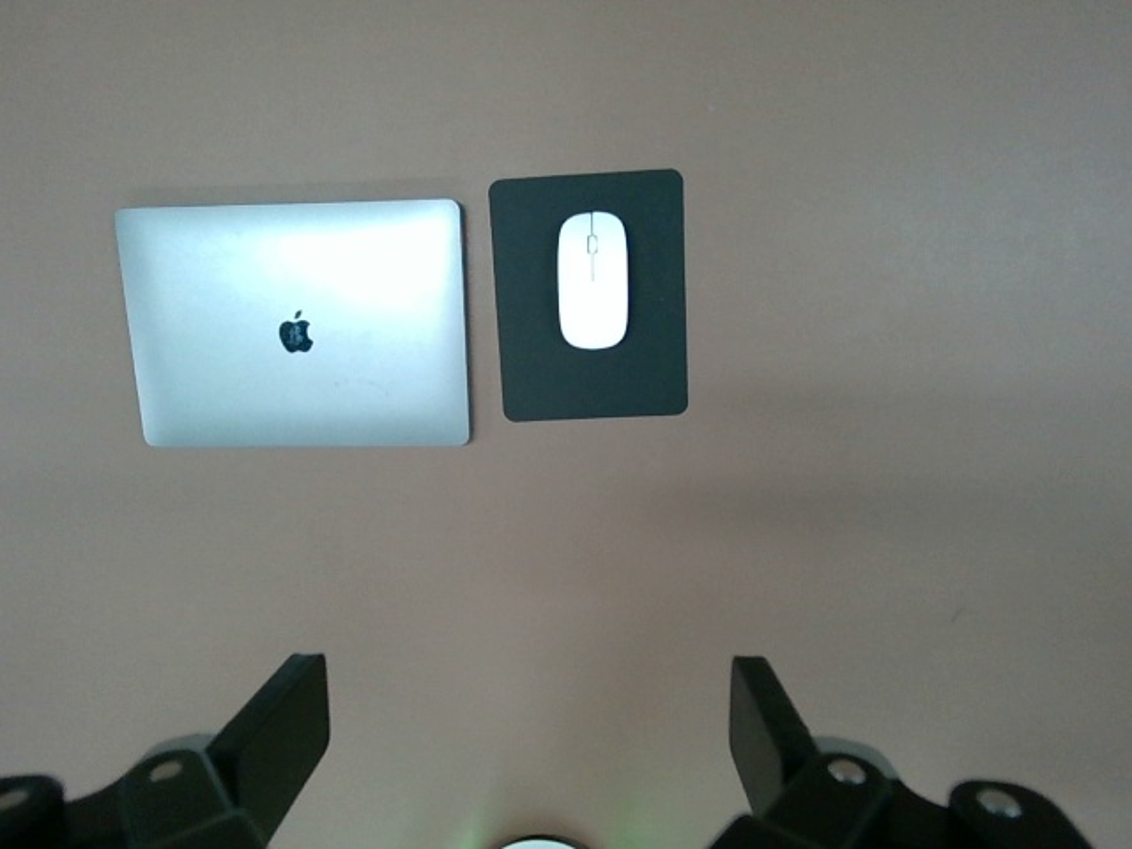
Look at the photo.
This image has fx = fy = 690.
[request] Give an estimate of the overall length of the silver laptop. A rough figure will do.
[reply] ~12 inches.
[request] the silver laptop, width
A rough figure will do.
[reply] ~8 inches.
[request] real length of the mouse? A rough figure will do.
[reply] ~5 inches.
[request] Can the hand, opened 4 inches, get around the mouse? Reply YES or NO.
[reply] YES.
